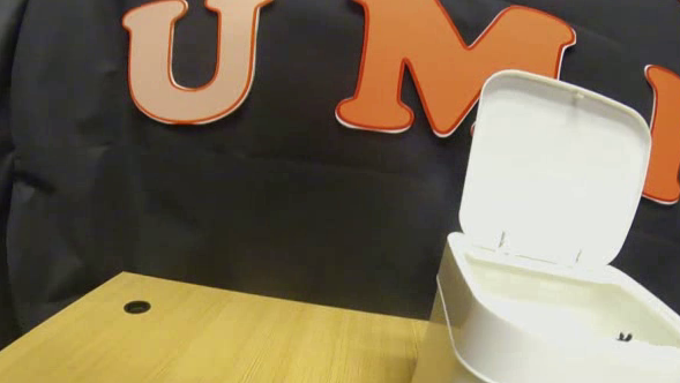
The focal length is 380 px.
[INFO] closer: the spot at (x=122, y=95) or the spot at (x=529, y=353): spot at (x=529, y=353)
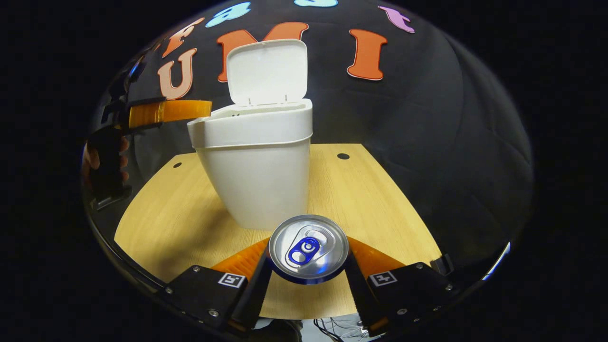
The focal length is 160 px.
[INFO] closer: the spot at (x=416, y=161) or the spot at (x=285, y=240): spot at (x=285, y=240)
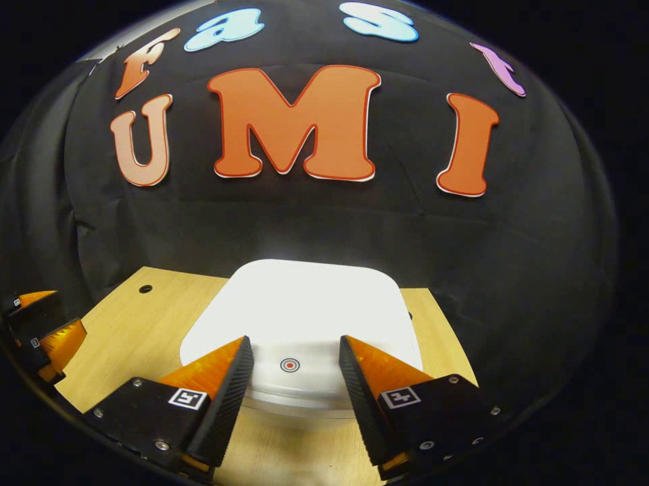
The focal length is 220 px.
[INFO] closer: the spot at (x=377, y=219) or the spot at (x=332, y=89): spot at (x=332, y=89)
